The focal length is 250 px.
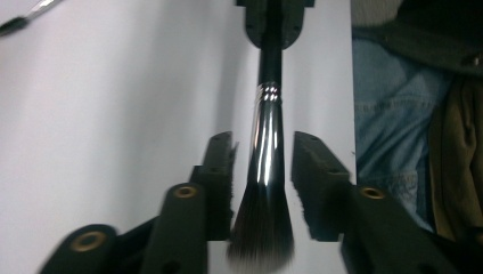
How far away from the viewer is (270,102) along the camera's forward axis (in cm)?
9.0

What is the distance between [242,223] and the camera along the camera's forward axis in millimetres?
88

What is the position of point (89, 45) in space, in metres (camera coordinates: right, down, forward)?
(-0.124, -0.075, 0.201)

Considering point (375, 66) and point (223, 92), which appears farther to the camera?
point (375, 66)

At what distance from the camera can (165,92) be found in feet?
0.635

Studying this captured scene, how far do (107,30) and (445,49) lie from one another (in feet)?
1.121

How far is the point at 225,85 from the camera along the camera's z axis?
19.4cm

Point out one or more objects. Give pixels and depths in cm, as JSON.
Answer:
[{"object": "slim black-handled makeup brush", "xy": [267, 142], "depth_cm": 8.9}]

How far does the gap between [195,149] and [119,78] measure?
0.084 m

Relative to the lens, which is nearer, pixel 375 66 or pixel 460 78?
pixel 460 78

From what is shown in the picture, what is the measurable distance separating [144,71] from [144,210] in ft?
0.352

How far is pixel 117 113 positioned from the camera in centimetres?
19.0

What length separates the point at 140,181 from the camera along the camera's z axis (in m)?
0.181

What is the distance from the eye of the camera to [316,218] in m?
0.077

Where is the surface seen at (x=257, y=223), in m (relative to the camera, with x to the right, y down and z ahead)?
(0.006, 0.030, 0.086)

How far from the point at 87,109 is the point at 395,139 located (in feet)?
0.998

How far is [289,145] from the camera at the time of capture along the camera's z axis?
18.5 centimetres
